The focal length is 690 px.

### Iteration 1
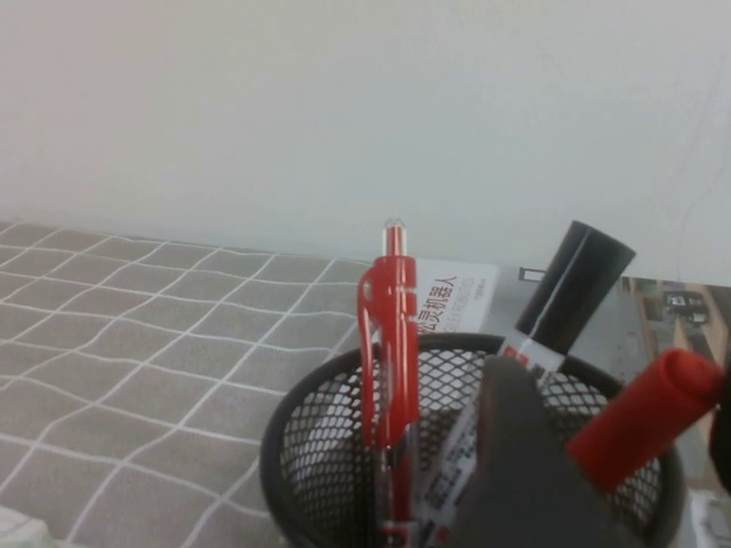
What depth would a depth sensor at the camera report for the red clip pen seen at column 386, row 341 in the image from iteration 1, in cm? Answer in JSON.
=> {"estimate_cm": 18.5}

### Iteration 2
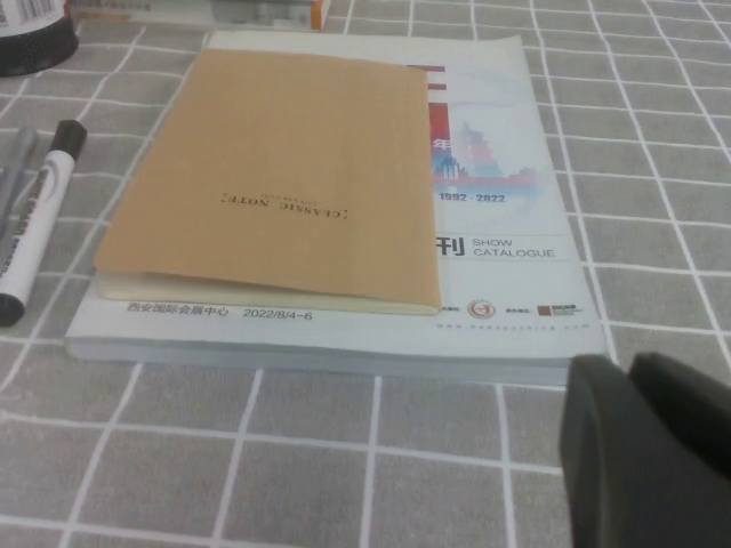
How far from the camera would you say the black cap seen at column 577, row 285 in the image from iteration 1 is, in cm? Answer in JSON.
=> {"estimate_cm": 16.7}
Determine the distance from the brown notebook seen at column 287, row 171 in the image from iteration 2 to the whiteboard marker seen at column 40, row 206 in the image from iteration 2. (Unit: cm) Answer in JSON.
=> {"estimate_cm": 11.8}
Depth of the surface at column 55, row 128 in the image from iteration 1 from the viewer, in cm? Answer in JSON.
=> {"estimate_cm": 55.7}
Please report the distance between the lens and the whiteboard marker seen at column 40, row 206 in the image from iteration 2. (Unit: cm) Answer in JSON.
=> {"estimate_cm": 33.3}
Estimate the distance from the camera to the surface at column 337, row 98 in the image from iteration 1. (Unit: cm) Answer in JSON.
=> {"estimate_cm": 46.1}
